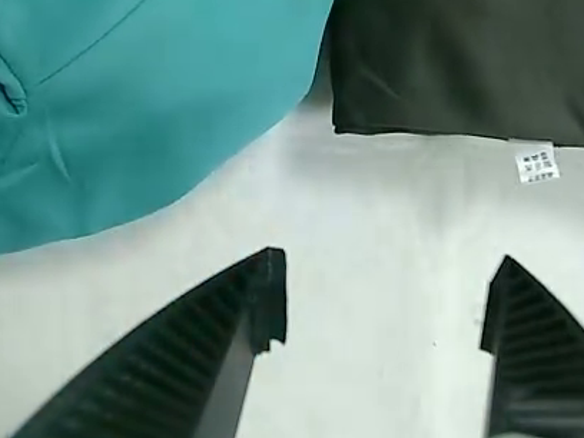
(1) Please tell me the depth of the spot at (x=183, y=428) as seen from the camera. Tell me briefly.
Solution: Somewhere near 8.9 cm.
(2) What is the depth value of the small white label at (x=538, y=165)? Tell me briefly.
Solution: Depth: 21.4 cm.
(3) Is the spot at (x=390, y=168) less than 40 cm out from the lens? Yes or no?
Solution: yes
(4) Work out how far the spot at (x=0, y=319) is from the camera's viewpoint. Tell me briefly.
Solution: Maybe 27.0 cm.
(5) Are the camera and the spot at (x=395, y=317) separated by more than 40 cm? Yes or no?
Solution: no
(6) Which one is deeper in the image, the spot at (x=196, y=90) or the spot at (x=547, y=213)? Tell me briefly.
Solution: The spot at (x=547, y=213) is deeper.
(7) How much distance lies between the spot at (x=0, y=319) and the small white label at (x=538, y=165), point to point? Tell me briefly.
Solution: 21.6 cm or so.
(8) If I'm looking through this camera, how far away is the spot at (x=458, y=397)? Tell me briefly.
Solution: 26.7 cm or so.
